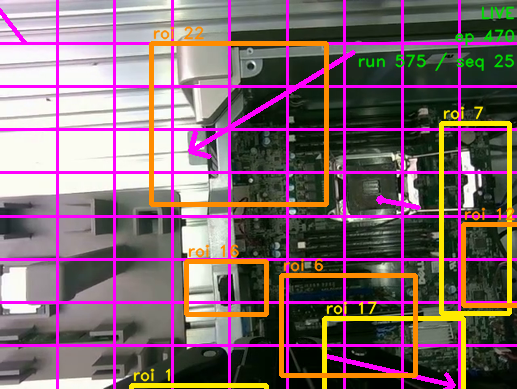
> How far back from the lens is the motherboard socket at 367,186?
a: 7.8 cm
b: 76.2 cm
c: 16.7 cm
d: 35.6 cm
d
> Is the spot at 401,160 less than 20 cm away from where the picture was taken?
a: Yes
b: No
b
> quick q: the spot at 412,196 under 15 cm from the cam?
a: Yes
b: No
b
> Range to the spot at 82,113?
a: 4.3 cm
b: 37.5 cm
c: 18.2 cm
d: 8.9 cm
b
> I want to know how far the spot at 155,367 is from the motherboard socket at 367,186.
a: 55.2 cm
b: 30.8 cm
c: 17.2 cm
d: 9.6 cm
b
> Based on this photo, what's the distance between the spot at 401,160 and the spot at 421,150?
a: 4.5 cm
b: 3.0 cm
b
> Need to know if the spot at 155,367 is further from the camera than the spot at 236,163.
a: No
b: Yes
a
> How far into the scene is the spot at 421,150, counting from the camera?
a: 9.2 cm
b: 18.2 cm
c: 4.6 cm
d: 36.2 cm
d
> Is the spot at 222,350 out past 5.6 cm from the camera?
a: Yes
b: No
a
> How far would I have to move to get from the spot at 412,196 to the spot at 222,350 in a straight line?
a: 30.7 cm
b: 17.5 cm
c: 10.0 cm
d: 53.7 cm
a
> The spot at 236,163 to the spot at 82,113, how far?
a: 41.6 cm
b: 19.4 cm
b
